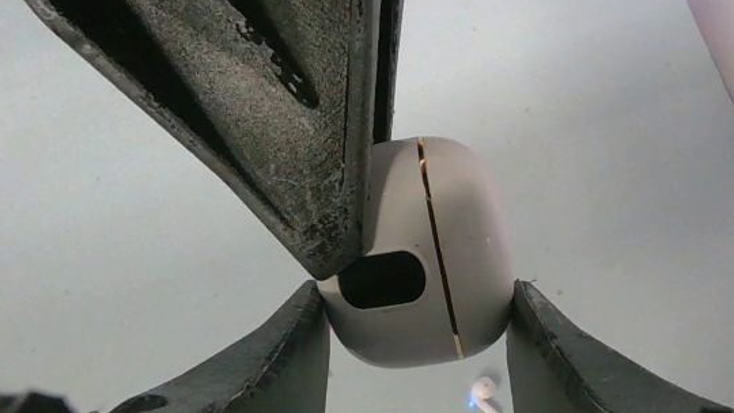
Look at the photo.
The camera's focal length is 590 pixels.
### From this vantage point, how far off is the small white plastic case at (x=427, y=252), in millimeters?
Roughly 122 mm from the viewpoint.

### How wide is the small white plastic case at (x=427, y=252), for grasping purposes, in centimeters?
3.6 cm, roughly.

